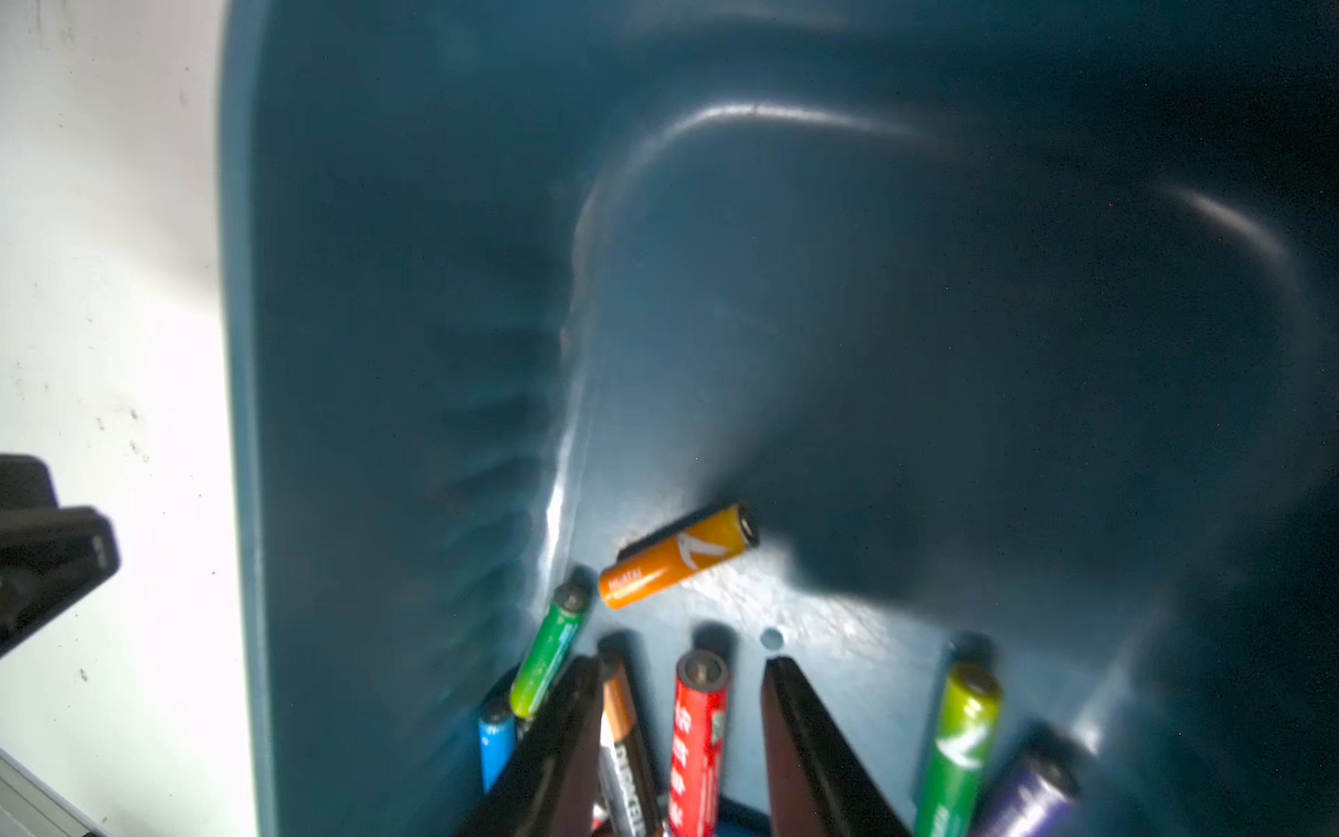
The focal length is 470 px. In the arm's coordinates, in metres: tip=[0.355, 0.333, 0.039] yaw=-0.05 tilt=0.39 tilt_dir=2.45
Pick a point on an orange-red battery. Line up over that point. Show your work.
Orange-red battery: pixel (704, 675)
Going straight down, the gripper lands at: (705, 603)
Offset right in the picture ~ 0.001 m
Offset up in the picture ~ -0.015 m
Picture right, in the arm's axes = (cos(yaw), sin(yaw)) = (cos(-0.05), sin(-0.05)) = (0.999, -0.050)
Picture up, in the arm's axes = (-sin(yaw), cos(yaw)) = (0.050, 0.999)
Move = offset right * picture right + offset up * picture up = 0.001 * (0.999, -0.050) + (-0.015) * (0.050, 0.999) = (0.000, -0.015) m
Target = tip + move = (0.355, 0.333) + (0.000, -0.015) = (0.355, 0.318) m
Length of the move = sqrt(0.000**2 + (-0.015)**2) = 0.015 m
Lined up already (within 0.02 m)? 0.015 < 0.02, so yes
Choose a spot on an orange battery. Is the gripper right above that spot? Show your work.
Orange battery: pixel (718, 536)
Going straight down, the gripper lands at: (705, 603)
Offset right in the picture ~ 0.004 m
Offset up in the picture ~ 0.022 m
Picture right, in the arm's axes = (cos(yaw), sin(yaw)) = (cos(-0.05), sin(-0.05)) = (0.999, -0.050)
Picture up, in the arm's axes = (-sin(yaw), cos(yaw)) = (0.050, 0.999)
Move = offset right * picture right + offset up * picture up = 0.004 * (0.999, -0.050) + 0.022 * (0.050, 0.999) = (0.005, 0.022) m
Target = tip + move = (0.355, 0.333) + (0.005, 0.022) = (0.360, 0.355) m
Length of the move = sqrt(0.005**2 + 0.022**2) = 0.023 m
Lined up (within 0.02 m)? 0.023 >= 0.02, so no
